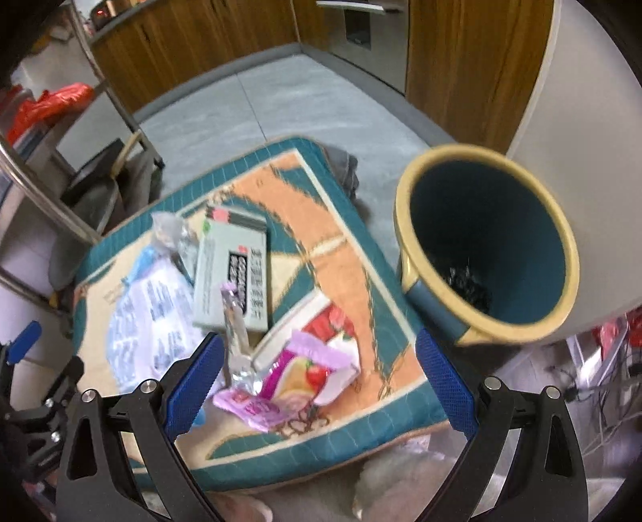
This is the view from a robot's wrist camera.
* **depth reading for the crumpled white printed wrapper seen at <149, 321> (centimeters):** 21.4
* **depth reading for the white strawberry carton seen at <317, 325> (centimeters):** 20.6
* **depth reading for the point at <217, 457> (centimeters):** 17.7
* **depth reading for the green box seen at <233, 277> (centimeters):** 22.3
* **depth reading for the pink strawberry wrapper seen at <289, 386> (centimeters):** 14.8
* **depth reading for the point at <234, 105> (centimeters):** 91.6
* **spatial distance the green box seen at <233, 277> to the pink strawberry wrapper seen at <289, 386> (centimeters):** 11.8
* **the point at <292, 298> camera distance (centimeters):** 24.6
